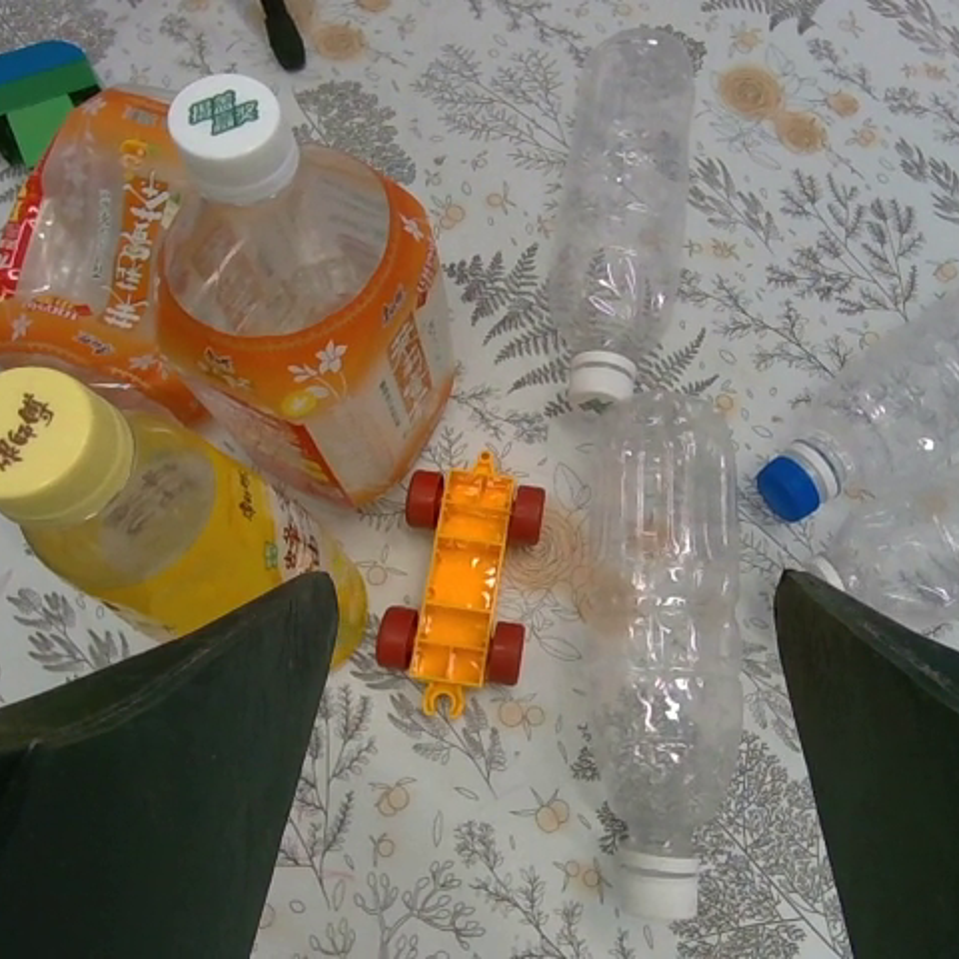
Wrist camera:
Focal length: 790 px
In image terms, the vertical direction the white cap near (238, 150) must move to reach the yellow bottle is down.
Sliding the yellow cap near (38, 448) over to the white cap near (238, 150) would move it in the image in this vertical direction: up.
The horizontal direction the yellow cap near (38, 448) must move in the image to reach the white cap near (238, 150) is right.
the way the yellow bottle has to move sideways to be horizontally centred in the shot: right.
